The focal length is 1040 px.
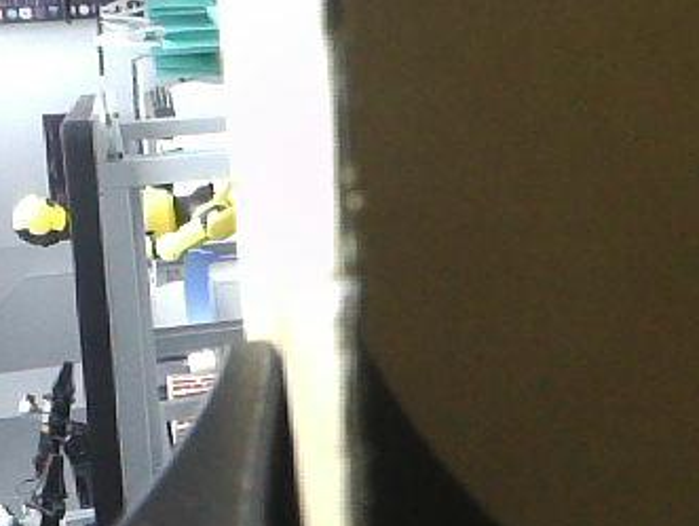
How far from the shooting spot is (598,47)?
0.09 meters

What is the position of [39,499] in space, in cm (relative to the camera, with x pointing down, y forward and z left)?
(38.9, 176.7, 51.5)

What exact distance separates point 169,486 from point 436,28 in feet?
0.14

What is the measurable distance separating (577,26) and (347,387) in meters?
0.04

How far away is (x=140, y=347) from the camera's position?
157.2 cm

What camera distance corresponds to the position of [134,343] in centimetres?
156.8

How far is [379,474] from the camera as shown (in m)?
0.09

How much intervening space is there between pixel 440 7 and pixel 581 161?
1.9 cm

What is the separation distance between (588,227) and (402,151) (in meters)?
0.02

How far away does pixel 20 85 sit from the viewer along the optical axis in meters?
4.31

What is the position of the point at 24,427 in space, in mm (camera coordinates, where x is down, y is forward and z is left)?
(692, 4460, 1374)

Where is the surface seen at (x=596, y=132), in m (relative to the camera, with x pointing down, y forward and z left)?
(-0.011, 0.091, -0.021)

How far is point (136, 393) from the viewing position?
5.198 feet

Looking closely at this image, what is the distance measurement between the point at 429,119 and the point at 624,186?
0.02 metres

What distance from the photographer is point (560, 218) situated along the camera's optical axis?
0.09 m

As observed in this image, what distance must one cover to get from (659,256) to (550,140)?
15 mm

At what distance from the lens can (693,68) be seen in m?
0.09

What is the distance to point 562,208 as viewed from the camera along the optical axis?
3.66 inches
